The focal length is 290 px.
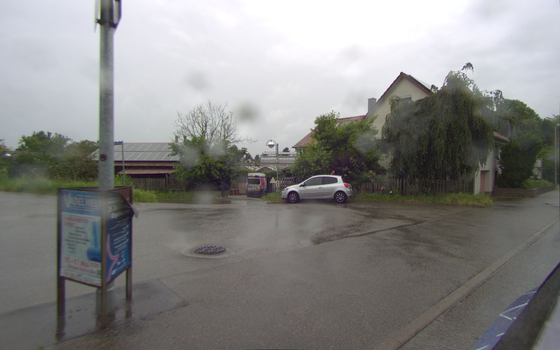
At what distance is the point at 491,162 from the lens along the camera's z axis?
65.2 feet

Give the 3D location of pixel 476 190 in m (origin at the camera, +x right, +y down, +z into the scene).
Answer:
(12.24, 1.08, 17.75)

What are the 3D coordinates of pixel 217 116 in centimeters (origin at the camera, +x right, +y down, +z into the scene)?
(-630, -575, 3111)

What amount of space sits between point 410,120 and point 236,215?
1225cm

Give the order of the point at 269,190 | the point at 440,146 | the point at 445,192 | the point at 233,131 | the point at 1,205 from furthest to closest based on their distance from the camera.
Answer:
the point at 233,131, the point at 269,190, the point at 445,192, the point at 440,146, the point at 1,205

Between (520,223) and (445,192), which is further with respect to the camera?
(445,192)

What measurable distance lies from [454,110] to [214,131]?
25.1 metres

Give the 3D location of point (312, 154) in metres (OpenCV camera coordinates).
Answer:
(2.36, -1.10, 19.01)

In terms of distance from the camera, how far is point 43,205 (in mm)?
10151

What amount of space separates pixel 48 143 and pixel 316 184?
24754 millimetres

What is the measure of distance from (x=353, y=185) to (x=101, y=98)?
53.4 feet

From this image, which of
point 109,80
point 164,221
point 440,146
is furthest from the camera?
point 440,146

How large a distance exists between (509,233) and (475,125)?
10291 mm

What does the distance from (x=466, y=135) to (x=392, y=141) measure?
4.80 meters

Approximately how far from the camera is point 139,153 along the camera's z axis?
2591cm

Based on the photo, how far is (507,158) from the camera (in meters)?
20.1

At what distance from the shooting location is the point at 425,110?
16.5m

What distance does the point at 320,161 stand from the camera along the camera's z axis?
18626mm

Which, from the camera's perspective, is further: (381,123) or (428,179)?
(381,123)

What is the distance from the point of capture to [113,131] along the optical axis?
3063 mm

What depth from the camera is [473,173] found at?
58.8ft

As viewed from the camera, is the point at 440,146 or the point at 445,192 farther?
the point at 445,192

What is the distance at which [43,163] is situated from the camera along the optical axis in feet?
79.3
